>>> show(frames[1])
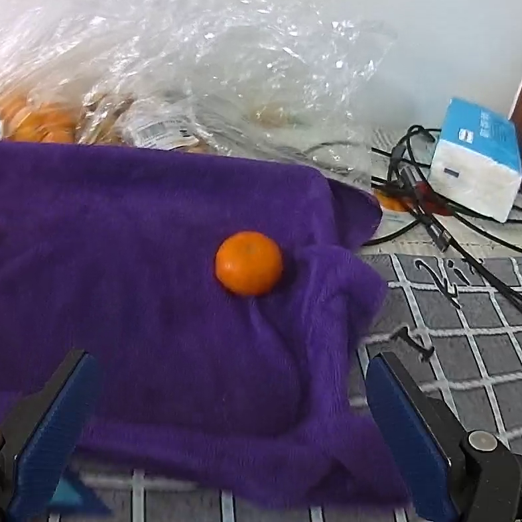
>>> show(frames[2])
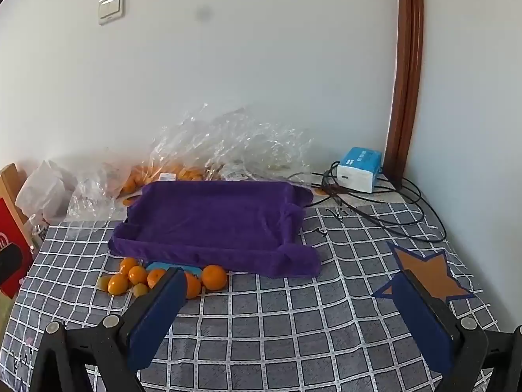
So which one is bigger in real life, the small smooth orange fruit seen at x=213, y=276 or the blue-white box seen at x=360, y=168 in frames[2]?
The blue-white box

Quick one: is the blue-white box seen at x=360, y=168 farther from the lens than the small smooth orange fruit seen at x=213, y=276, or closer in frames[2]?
Farther

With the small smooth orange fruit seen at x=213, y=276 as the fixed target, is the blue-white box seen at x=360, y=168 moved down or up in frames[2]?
Down

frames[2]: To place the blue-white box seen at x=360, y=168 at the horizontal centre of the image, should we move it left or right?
Left

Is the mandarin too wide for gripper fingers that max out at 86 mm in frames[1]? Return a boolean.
False

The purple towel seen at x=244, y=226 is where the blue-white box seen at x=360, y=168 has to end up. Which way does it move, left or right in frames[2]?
Left

